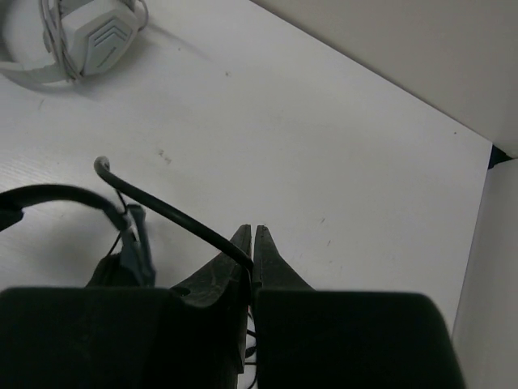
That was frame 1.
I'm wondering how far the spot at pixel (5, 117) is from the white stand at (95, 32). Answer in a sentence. The estimated distance from the spot at pixel (5, 117) to the white stand at (95, 32) is 6.7 inches.
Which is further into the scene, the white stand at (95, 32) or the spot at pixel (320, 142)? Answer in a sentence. Checking the white stand at (95, 32) against the spot at pixel (320, 142), the farther from the camera turns out to be the spot at pixel (320, 142).
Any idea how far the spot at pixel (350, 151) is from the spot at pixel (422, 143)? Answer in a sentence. The distance separating the spot at pixel (350, 151) and the spot at pixel (422, 143) is roughly 6.2 inches.
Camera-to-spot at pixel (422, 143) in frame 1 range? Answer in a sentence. Measured from the camera, the spot at pixel (422, 143) in frame 1 is 23.2 inches away.
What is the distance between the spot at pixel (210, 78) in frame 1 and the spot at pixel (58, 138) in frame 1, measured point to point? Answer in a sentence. The direct distance between the spot at pixel (210, 78) in frame 1 and the spot at pixel (58, 138) in frame 1 works out to 9.2 inches.
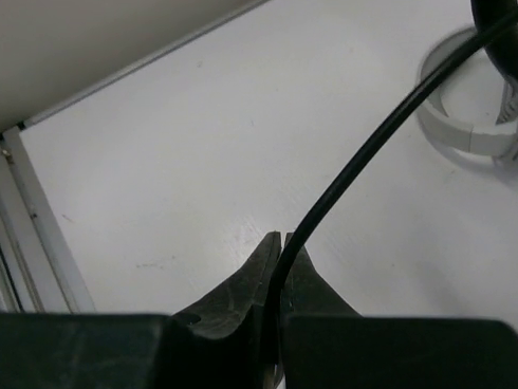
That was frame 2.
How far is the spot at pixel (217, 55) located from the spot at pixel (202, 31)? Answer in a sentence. The distance separating the spot at pixel (217, 55) and the spot at pixel (202, 31) is roughly 2.4 inches.
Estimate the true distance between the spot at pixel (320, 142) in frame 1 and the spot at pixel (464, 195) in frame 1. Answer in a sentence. The real-world distance between the spot at pixel (320, 142) in frame 1 and the spot at pixel (464, 195) in frame 1 is approximately 12.1 inches.
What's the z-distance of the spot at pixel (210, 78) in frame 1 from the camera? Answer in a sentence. The spot at pixel (210, 78) in frame 1 appears at a camera distance of 19.6 inches.
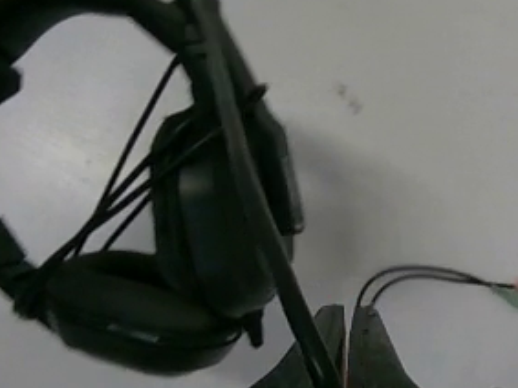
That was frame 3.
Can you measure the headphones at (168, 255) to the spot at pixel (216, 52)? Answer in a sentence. The spot at pixel (216, 52) lies at a distance from the headphones at (168, 255) of about 3.4 inches.
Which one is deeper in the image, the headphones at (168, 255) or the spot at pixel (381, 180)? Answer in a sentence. Between the spot at pixel (381, 180) and the headphones at (168, 255), the object deeper in the scene is the spot at pixel (381, 180).
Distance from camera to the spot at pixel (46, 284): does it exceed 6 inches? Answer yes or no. Yes.
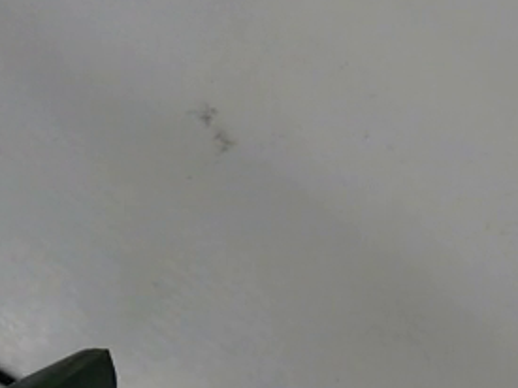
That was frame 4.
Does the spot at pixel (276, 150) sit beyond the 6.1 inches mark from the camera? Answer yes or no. Yes.
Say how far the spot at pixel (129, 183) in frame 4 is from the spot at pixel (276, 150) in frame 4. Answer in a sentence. The spot at pixel (129, 183) in frame 4 and the spot at pixel (276, 150) in frame 4 are 2.6 inches apart.
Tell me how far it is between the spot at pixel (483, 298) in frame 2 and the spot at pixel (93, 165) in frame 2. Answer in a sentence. The real-world distance between the spot at pixel (483, 298) in frame 2 and the spot at pixel (93, 165) in frame 2 is approximately 17.5 inches.
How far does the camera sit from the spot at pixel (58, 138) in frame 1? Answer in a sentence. Seen from the camera, the spot at pixel (58, 138) in frame 1 lies at a depth of 16.7 inches.
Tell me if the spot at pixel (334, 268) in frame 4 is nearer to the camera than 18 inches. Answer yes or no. Yes.
